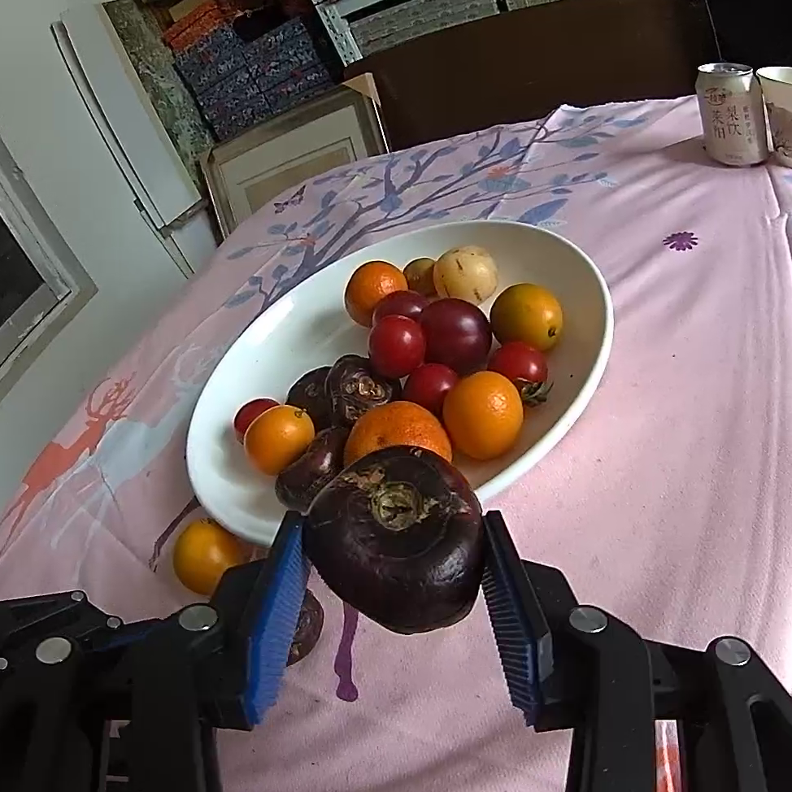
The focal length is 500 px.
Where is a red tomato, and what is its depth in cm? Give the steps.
Position in the image: (398, 345)
Edge pixels: (397, 315), (397, 377)
Span in pixels = 377 − 315 = 62 px
Real span ≈ 3.1 cm
Distance = focal length × real span / span in pixels = 500 × 3.1 / 62 = 25.0 cm
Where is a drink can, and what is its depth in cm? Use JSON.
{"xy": [728, 91], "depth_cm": 29.3}
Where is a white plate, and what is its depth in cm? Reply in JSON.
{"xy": [308, 330], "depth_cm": 36.6}
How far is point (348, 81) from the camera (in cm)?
111.9
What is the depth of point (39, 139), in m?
1.003
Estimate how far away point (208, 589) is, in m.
0.221
